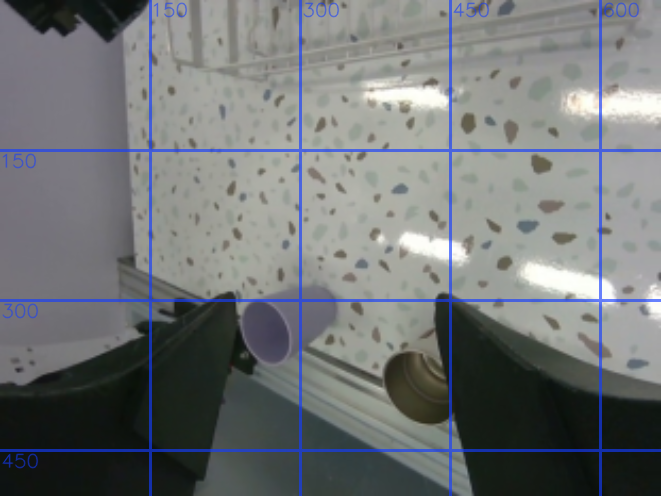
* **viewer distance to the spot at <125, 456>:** 3 in
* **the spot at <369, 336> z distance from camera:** 20 in
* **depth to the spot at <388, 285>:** 19 in
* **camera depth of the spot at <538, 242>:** 15 in
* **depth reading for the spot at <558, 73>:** 13 in
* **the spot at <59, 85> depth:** 26 in
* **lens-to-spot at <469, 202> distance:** 16 in
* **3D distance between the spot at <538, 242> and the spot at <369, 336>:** 9 in
